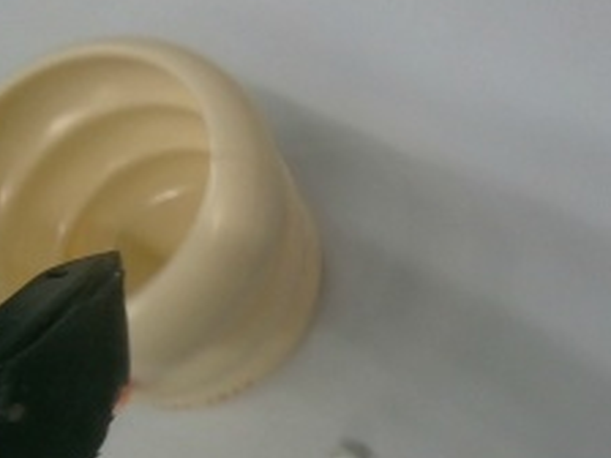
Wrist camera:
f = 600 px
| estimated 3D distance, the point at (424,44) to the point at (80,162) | 6.1 inches |
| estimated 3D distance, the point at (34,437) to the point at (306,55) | 9.3 inches |
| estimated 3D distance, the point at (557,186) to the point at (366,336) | 3.8 inches |
